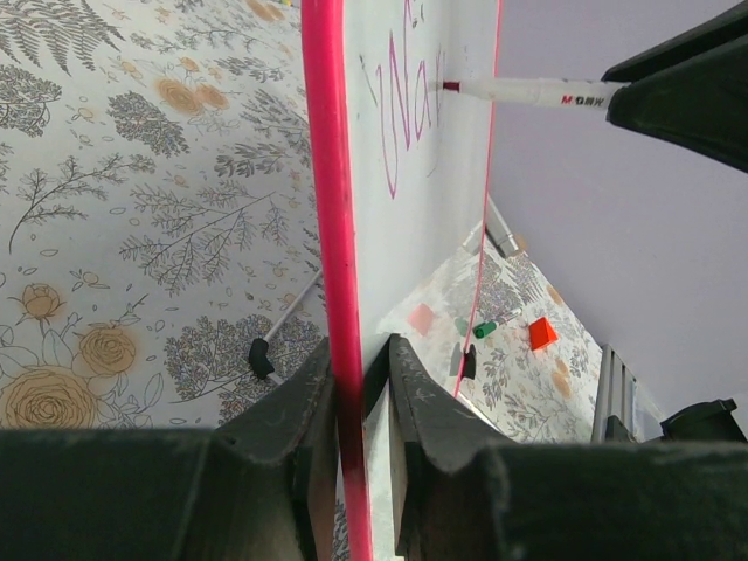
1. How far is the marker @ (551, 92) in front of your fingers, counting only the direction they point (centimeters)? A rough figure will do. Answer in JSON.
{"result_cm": 9}
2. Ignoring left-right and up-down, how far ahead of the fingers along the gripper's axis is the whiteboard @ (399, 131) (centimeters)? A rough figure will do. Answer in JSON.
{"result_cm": 3}
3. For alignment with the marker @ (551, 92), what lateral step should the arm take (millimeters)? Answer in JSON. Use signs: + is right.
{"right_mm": 69}
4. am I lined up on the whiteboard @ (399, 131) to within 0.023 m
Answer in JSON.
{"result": false}
